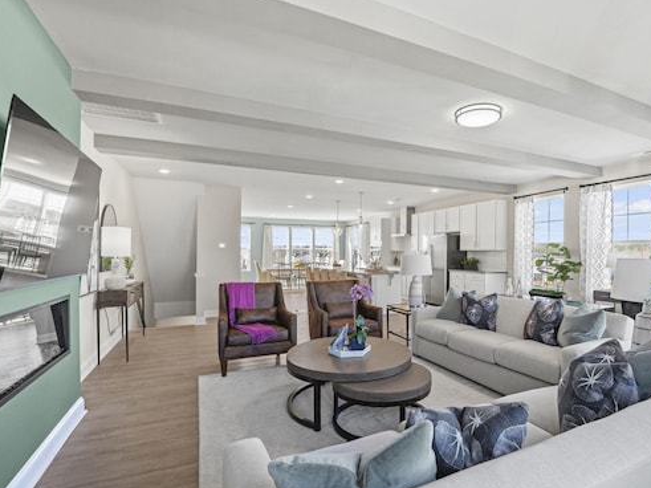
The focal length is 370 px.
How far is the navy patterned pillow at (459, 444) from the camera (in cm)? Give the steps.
Opposite edges: (404, 427), (528, 421)
True size ≈ 39.1 cm
Apparent size = √((528 - 404)² + (427 - 421)²) = 124 px
Distance from the camera = focal length · true size / apparent size = 370 · 39.1 / 124 = 116.7 cm
